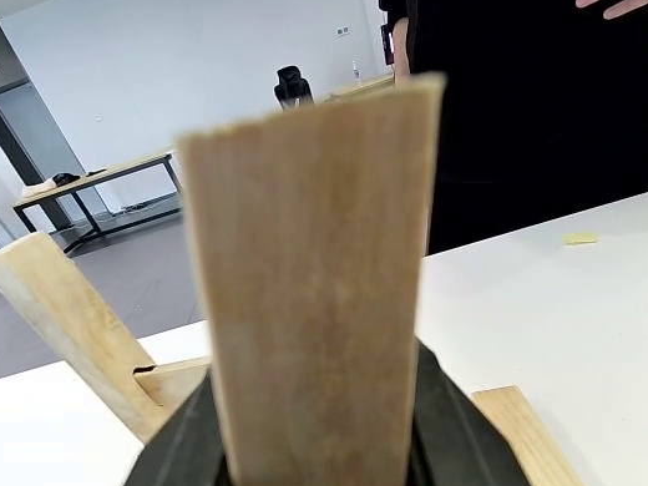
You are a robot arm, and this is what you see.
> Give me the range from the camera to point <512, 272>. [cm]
~43.2cm.
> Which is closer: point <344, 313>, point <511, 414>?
Point <344, 313>.
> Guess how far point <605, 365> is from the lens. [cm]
~28.7cm.
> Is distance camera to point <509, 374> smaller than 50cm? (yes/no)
Yes.
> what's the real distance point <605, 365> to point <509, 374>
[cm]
~7.2cm.
